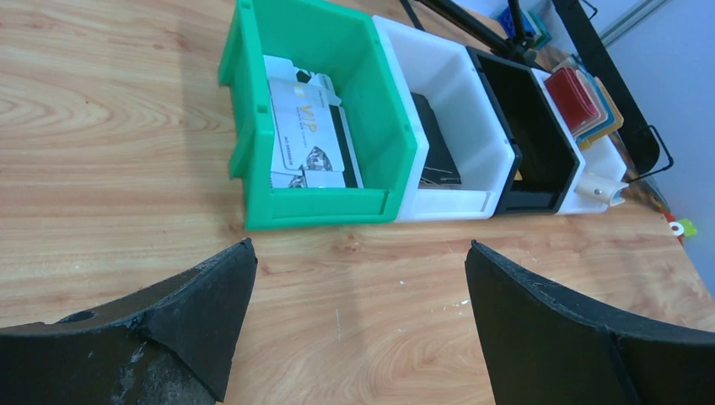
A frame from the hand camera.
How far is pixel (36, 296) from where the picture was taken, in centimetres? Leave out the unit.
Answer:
19.0
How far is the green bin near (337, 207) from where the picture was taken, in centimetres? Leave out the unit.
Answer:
26.3
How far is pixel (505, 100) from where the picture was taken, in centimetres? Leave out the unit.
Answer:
47.4
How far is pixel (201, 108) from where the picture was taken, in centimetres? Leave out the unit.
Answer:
28.9
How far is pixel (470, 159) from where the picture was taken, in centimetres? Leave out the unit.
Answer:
37.2
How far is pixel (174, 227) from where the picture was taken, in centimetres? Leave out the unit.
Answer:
24.0
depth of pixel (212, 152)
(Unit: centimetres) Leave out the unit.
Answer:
27.8
